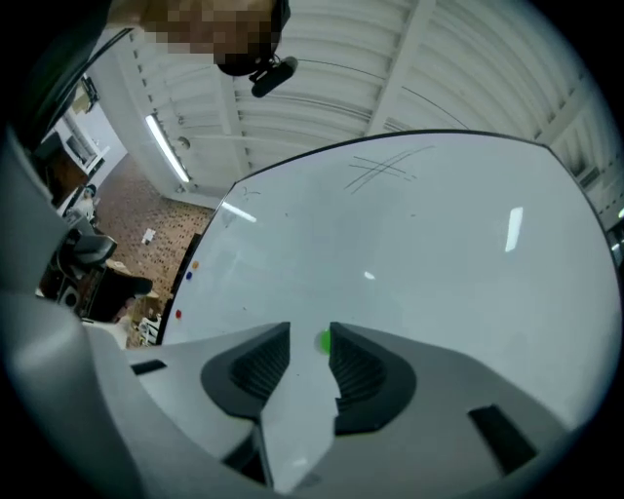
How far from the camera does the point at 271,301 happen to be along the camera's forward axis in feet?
0.731

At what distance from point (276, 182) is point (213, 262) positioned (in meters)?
0.293

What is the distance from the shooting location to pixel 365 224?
21.7 centimetres

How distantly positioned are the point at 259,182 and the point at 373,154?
37.0 centimetres

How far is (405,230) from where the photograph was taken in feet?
0.607

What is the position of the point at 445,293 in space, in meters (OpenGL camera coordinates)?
(0.152, -0.053, -0.129)

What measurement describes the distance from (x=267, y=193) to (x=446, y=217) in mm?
413

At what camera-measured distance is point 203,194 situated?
2587mm

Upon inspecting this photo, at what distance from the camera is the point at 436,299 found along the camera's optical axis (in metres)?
0.132

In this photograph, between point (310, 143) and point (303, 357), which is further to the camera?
point (310, 143)

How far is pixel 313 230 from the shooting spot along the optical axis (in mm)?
256

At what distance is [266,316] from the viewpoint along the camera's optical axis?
21.4cm

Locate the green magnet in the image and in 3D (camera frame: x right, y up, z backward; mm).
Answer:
(323, 341), at (14, -116, -164)

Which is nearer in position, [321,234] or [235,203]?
[321,234]

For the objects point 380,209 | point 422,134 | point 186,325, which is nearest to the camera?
point 380,209

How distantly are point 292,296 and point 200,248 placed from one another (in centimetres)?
45.7

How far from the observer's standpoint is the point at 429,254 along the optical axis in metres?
0.157

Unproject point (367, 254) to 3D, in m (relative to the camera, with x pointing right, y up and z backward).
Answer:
(0.076, -0.010, -0.194)
